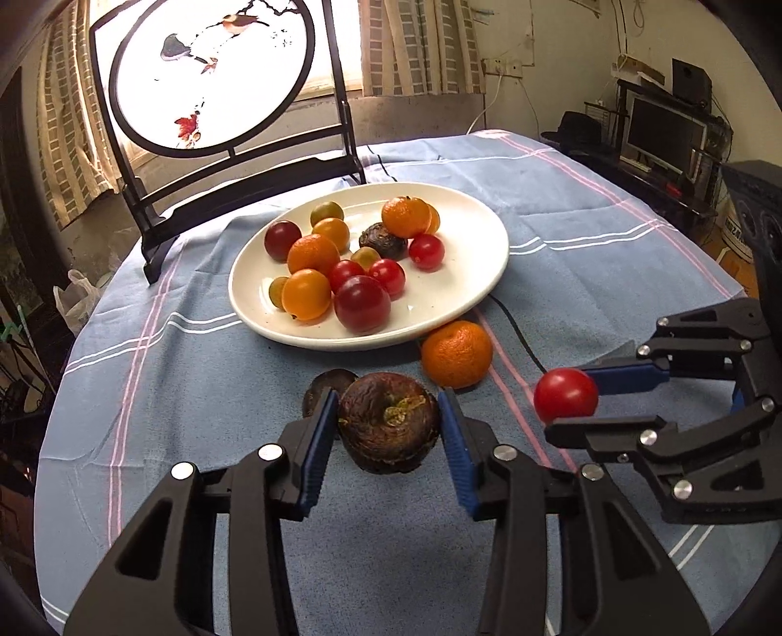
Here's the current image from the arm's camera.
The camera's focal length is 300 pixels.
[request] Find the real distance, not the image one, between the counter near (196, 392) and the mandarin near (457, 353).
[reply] Just about 7.7 inches.
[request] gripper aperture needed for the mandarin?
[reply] 1.7 inches, roughly.
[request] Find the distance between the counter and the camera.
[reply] Around 7.8 inches.
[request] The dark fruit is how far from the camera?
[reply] Around 4.2 inches.
